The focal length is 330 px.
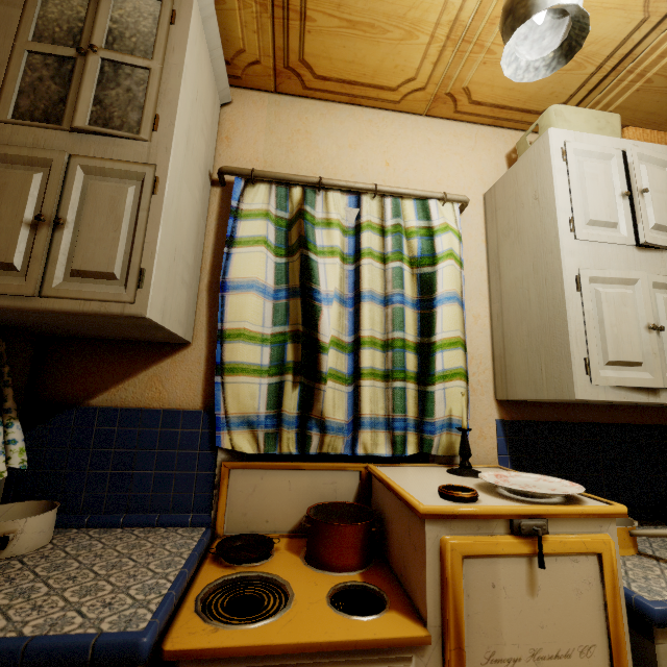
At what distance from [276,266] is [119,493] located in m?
1.14

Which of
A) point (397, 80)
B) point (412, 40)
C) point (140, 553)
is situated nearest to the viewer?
point (140, 553)

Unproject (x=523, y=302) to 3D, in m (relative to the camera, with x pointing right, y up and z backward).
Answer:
(0.84, 0.14, -1.48)

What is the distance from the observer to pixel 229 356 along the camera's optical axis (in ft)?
4.66

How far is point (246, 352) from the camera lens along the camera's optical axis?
144 cm

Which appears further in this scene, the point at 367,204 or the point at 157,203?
the point at 367,204

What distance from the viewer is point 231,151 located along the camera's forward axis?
1.69 meters

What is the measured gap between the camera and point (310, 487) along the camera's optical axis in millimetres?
1396

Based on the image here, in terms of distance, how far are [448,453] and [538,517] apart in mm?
593

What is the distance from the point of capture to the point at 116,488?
1319 millimetres

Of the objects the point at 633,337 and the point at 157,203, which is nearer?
the point at 157,203

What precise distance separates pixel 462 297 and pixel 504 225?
42 cm

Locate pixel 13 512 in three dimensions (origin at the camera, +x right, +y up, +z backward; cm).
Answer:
(-114, -64, -119)

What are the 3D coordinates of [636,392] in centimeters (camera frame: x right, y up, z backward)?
(110, -21, -121)

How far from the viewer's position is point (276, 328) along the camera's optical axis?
1.52 metres

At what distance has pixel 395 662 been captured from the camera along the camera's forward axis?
2.62 ft

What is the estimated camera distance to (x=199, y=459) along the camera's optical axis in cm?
138

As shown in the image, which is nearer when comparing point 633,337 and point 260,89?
point 633,337

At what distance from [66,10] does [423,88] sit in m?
1.52

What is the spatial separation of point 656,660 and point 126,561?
1521 mm

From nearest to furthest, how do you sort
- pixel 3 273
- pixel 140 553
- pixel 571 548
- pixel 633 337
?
pixel 571 548 < pixel 3 273 < pixel 140 553 < pixel 633 337

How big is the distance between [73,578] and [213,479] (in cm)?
51

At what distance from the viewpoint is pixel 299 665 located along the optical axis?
0.77 m
